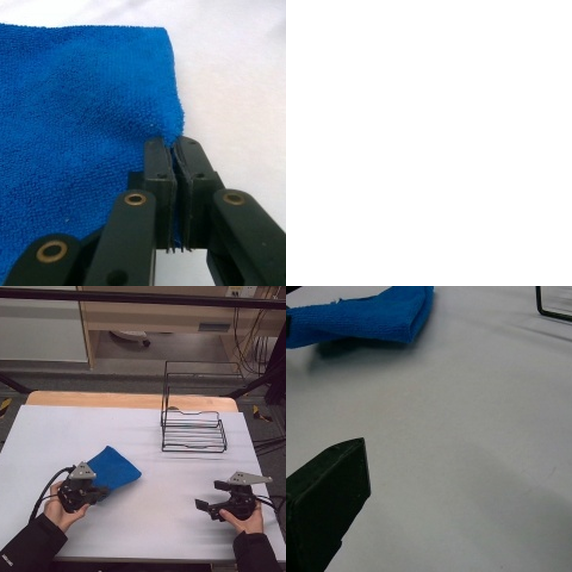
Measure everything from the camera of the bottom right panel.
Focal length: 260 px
How far away does the cloth at x=371, y=312 sit from the point where this was shot? [millimeters]
Approx. 255mm.
How far away does the point at x=364, y=553 sit from the point where this was shot? [millimeters]
Approx. 151mm.
How far away does the point at x=551, y=317 sit from the point where this was shot? [millimeters]
Approx. 226mm.
